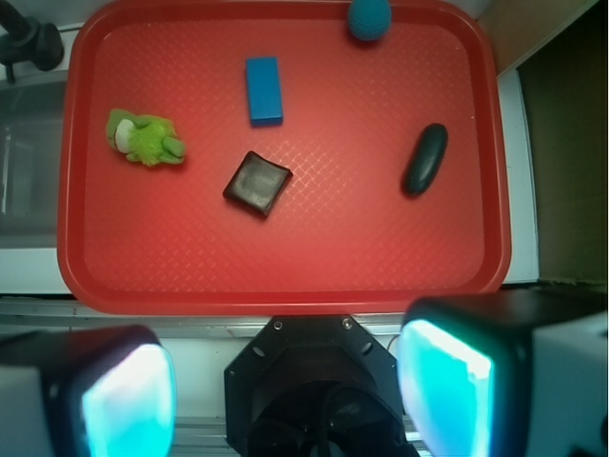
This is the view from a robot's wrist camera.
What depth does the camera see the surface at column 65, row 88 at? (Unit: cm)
28.1 cm.
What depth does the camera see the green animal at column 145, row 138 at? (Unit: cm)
24.8 cm.
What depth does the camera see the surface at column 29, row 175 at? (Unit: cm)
27.8 cm.
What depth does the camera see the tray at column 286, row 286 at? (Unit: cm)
27.3 cm.
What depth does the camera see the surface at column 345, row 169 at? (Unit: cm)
28.0 cm.
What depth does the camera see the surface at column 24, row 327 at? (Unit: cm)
27.2 cm.
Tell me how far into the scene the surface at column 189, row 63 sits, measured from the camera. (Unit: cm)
28.2 cm.
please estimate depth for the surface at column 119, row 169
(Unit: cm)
27.3 cm.
